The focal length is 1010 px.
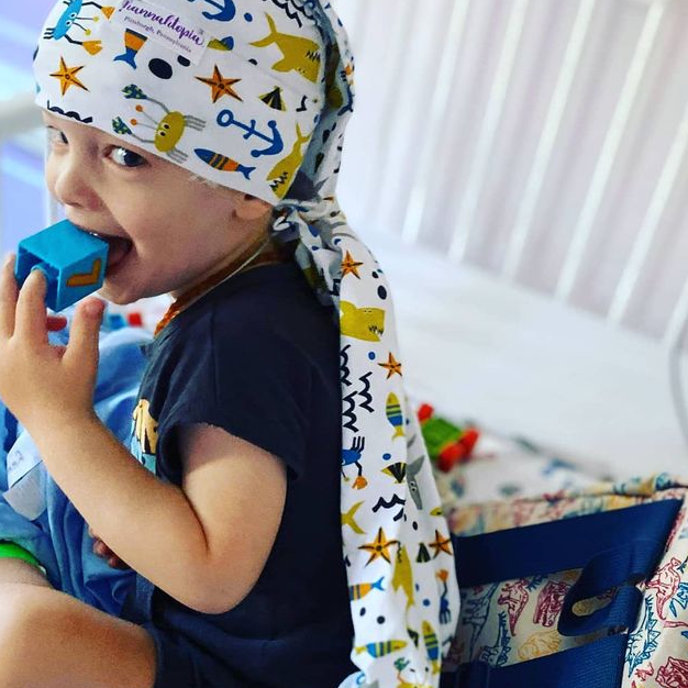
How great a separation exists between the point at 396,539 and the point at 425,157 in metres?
0.83

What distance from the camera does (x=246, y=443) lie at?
735mm

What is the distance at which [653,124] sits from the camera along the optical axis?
1.37m

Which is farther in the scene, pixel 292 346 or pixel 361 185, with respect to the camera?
pixel 361 185

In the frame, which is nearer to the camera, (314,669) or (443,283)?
(314,669)

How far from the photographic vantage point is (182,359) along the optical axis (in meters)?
0.77

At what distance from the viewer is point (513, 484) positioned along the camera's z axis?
120 centimetres

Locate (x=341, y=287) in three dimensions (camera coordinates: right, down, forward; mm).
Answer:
(-2, -47, 842)

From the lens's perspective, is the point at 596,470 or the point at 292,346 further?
the point at 596,470

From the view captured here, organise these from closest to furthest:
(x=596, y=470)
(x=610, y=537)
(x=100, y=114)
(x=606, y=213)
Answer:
(x=100, y=114) → (x=610, y=537) → (x=596, y=470) → (x=606, y=213)

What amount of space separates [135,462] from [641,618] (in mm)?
421

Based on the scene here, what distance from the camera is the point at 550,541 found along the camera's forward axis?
0.91 m

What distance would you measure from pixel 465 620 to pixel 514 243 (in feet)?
2.32

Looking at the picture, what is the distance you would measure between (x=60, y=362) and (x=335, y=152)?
292 millimetres

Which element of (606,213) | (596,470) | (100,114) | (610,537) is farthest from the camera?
(606,213)

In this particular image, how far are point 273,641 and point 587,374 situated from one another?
0.69m

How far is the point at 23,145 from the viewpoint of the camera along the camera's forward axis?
1838 millimetres

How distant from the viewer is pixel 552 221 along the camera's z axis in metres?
1.49

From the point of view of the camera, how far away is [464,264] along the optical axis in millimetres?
1542

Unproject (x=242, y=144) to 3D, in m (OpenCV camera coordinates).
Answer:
(-0.08, -0.15, 0.76)

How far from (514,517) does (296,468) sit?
340 millimetres

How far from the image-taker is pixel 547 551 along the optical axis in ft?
2.98

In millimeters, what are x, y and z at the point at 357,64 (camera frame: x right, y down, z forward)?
(21, -420, 1527)
